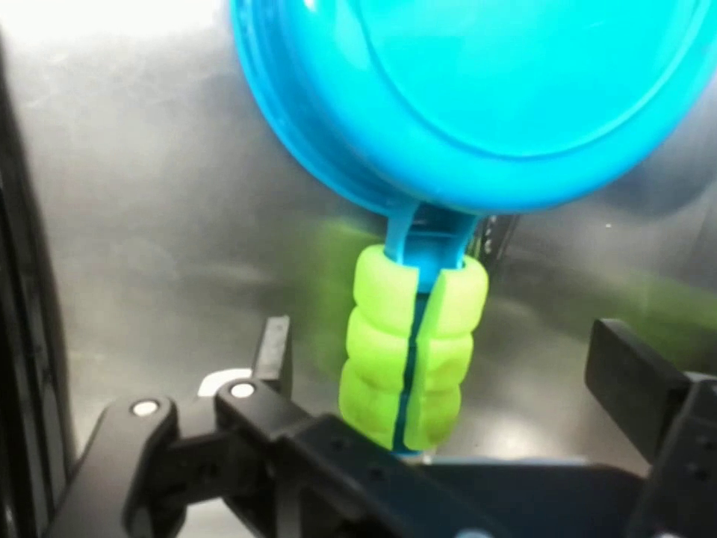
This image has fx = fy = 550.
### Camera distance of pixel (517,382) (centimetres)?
Around 20.6 cm.

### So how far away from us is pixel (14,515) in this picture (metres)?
Estimated at 0.162 m.

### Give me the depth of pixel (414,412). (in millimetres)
161 mm or so.

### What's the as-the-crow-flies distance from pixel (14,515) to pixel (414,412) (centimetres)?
12.4 cm or so.

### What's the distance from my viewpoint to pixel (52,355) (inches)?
Looks like 6.1 in.

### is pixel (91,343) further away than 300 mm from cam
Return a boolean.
false

